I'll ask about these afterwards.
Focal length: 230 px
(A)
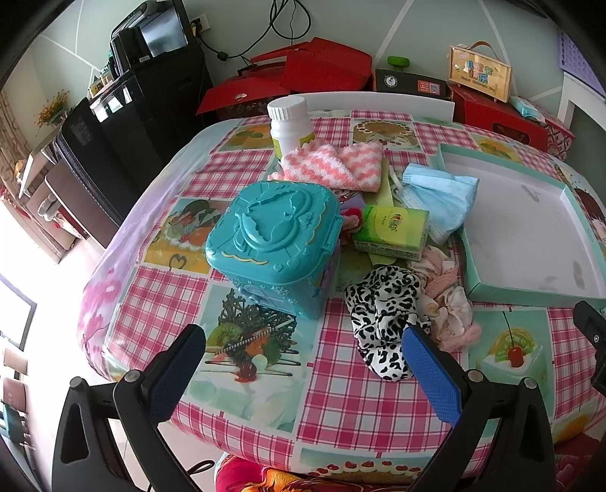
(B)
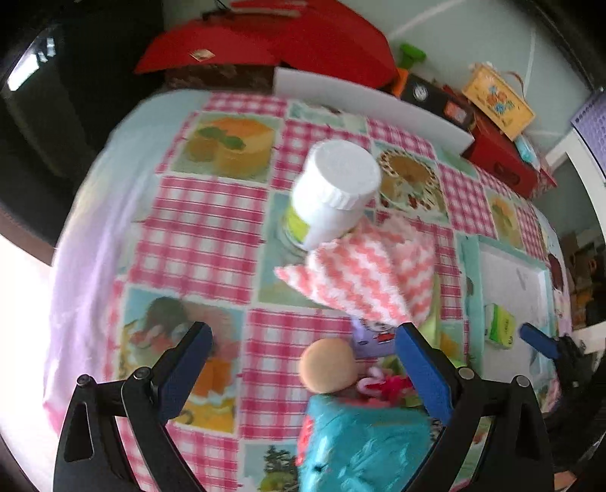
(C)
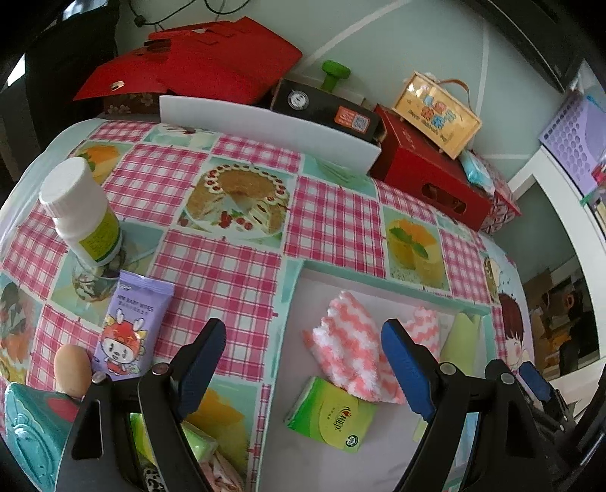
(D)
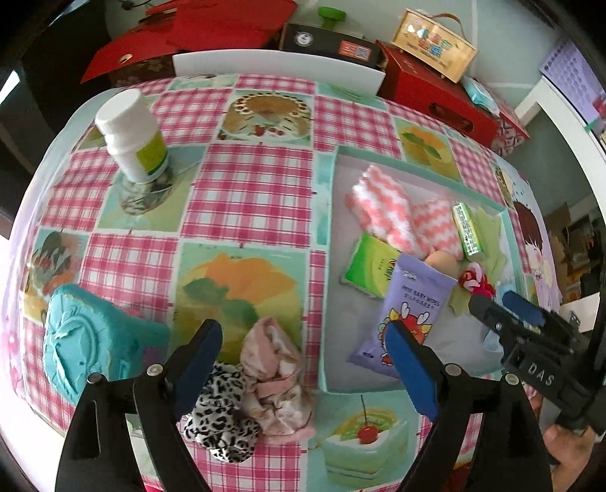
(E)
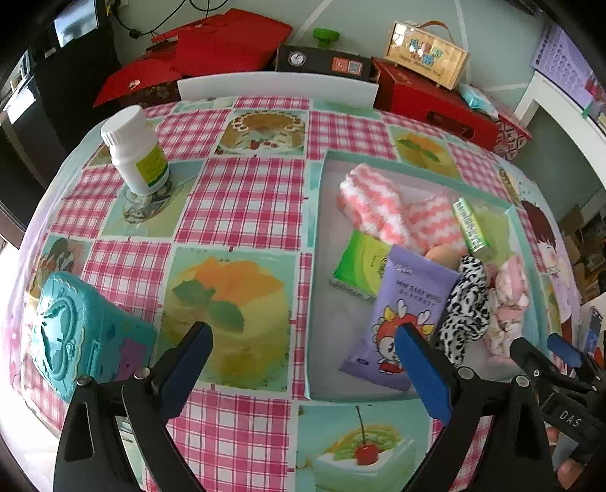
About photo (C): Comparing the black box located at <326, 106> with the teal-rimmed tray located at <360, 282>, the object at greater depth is the black box.
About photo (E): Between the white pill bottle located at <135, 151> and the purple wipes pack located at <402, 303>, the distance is 27.4 cm.
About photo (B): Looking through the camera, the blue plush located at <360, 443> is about 10.0 cm away.
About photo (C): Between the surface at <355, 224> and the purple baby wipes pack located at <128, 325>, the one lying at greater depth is the surface at <355, 224>.
